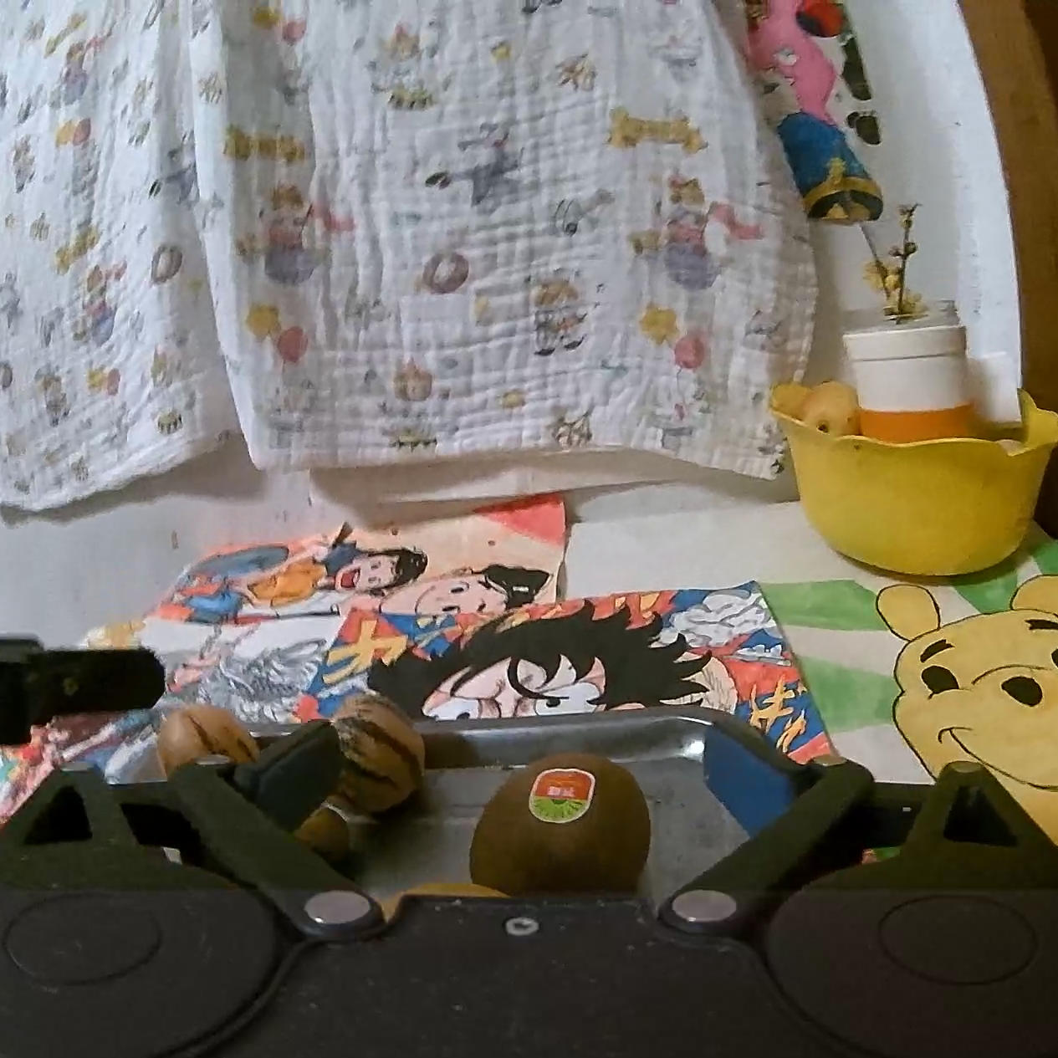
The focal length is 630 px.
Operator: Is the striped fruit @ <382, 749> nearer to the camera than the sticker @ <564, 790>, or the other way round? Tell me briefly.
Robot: the sticker
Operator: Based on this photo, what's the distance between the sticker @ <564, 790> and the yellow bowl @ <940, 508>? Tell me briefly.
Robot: roughly 26.5 centimeters
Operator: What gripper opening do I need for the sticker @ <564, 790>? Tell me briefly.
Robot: 1.8 centimeters or so.
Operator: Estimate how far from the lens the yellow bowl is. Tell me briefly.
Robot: Roughly 28.8 centimeters.
